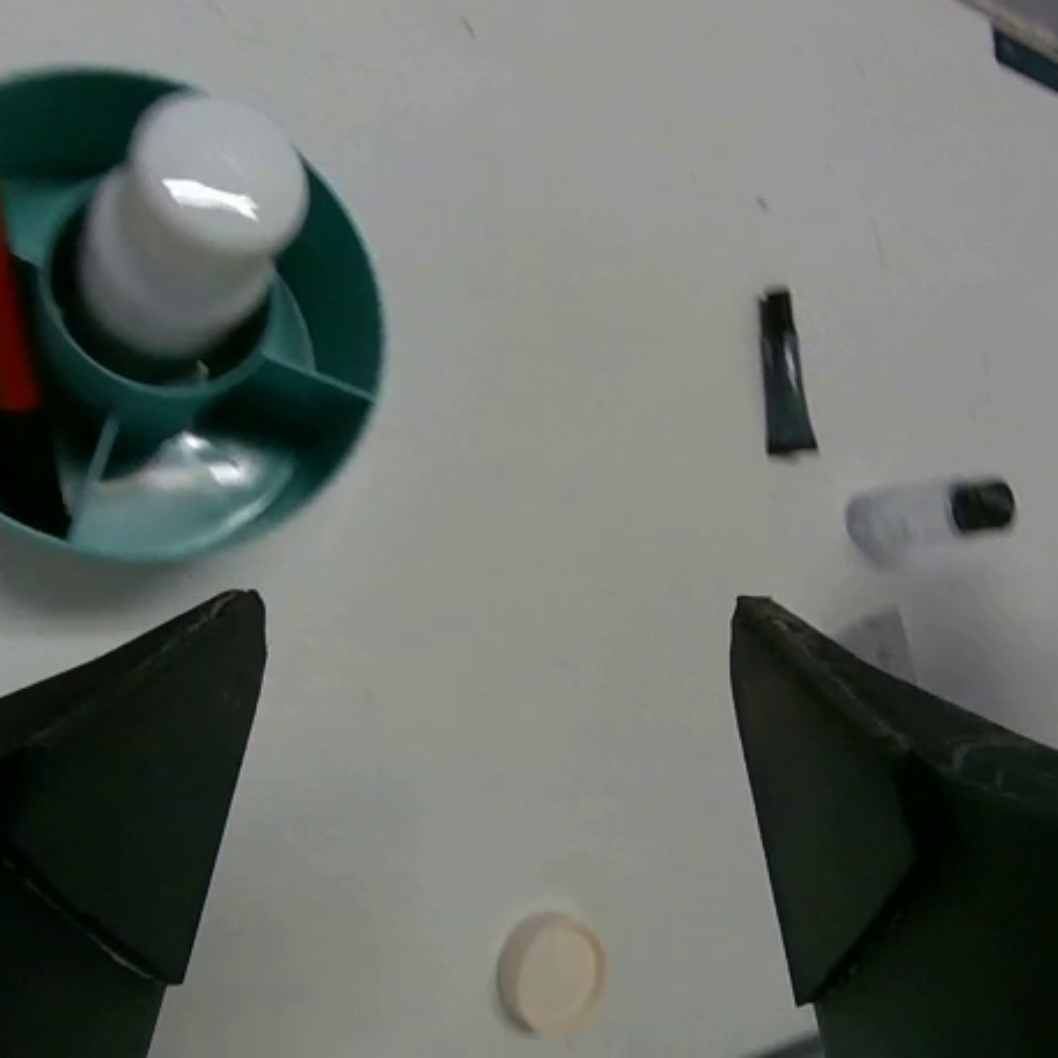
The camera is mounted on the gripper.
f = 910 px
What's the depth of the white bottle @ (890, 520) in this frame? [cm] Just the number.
53.5
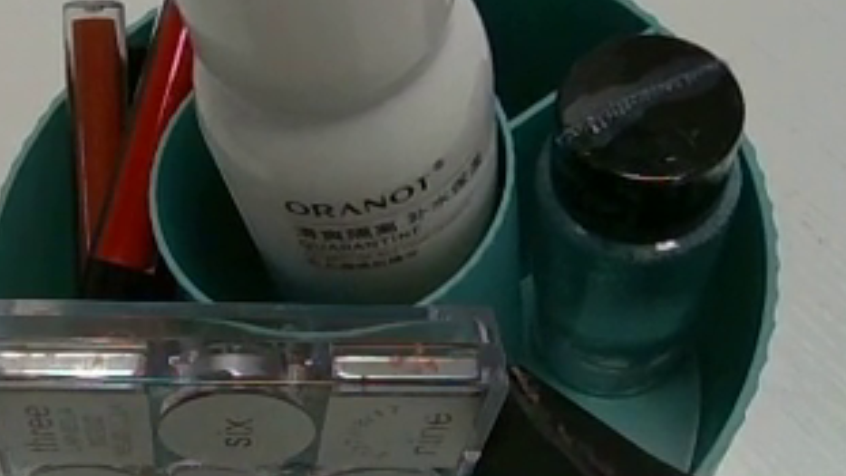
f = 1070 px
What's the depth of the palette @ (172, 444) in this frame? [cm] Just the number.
13.4
